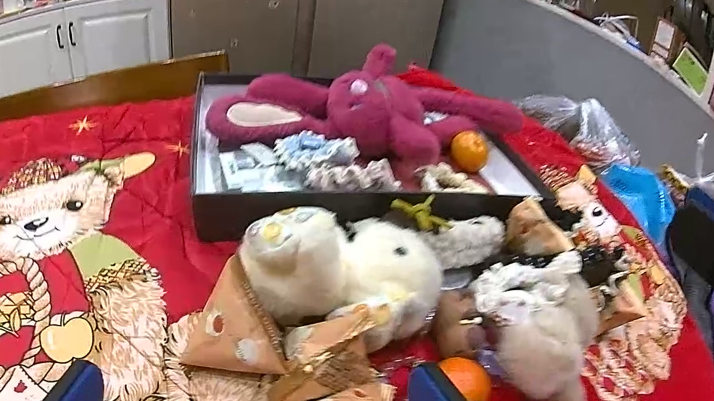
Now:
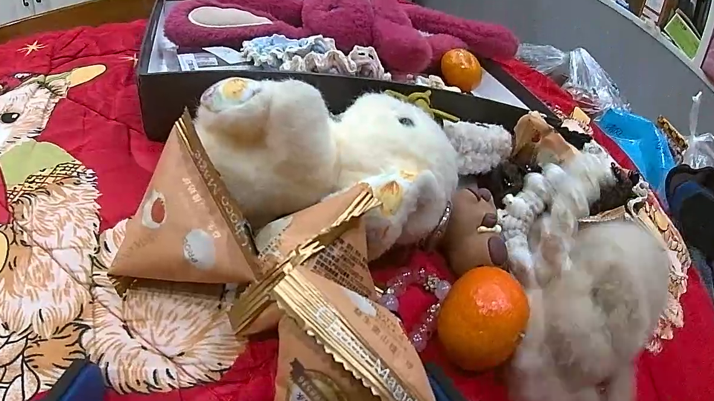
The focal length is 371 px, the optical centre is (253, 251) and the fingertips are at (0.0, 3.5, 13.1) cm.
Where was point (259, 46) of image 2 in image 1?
[289, 150]
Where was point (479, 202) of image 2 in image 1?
[463, 300]
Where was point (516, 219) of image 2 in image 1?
[492, 313]
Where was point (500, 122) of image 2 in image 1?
[495, 212]
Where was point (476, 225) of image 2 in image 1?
[458, 319]
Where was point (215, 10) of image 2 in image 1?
[250, 107]
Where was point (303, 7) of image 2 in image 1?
[328, 100]
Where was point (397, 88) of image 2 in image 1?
[404, 198]
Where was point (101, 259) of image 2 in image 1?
[170, 348]
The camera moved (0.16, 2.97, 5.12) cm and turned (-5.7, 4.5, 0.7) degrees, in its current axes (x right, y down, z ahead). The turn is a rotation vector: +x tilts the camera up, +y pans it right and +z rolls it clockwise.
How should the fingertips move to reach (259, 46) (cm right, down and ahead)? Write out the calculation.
In image 1: (289, 150)
Lens distortion: too large to triangulate
Depth by eye ≈ 21.6 cm
Right of the camera ≈ 0.4 cm
Down from the camera ≈ -13.4 cm
Offset = (right, down, depth) - fingertips = (0.4, -13.4, 21.6) - (0.0, 3.5, 13.1) = (0.4, -16.9, 8.5) cm
Between the fingers? no
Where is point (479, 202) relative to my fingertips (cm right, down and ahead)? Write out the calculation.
In image 1: (463, 300)
Lens distortion: too large to triangulate
Depth by eye ≈ 14.2 cm
Right of the camera ≈ 10.0 cm
Down from the camera ≈ -2.2 cm
Offset = (right, down, depth) - fingertips = (10.0, -2.2, 14.2) - (0.0, 3.5, 13.1) = (10.0, -5.7, 1.1) cm
Between the fingers? no
